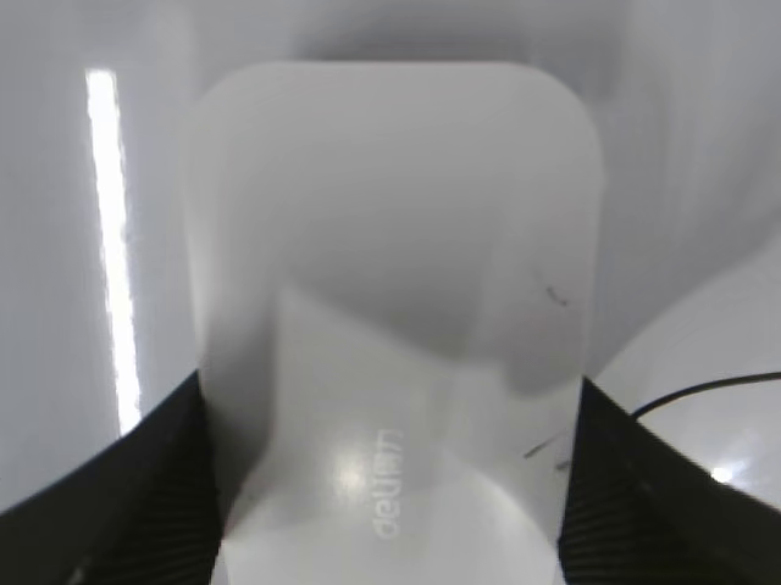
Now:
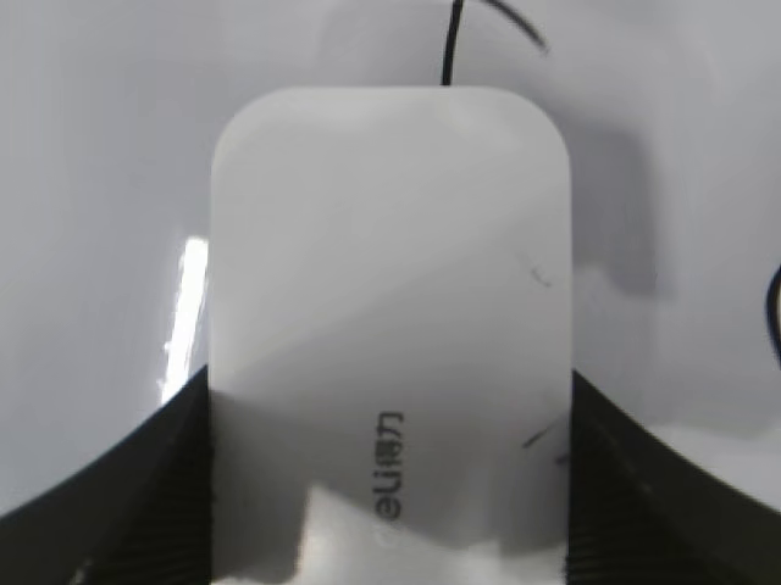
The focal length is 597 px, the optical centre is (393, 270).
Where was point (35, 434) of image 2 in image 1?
out of view
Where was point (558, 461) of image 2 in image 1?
moved
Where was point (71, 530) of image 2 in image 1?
on the gripper
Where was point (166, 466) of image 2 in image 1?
on the gripper
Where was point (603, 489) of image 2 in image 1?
on the gripper
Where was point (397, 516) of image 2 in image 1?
moved
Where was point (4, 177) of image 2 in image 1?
out of view
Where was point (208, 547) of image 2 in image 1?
on the gripper
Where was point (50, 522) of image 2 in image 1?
on the gripper
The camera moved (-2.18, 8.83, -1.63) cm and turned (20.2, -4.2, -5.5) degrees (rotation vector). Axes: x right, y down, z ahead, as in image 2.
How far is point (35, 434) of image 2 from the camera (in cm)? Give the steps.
In image 1: out of view, so can't triangulate
Depth by eye ≈ 16.9 cm
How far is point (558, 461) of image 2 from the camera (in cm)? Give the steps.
In image 1: it moved, so can't triangulate
Depth by eye ≈ 9.8 cm
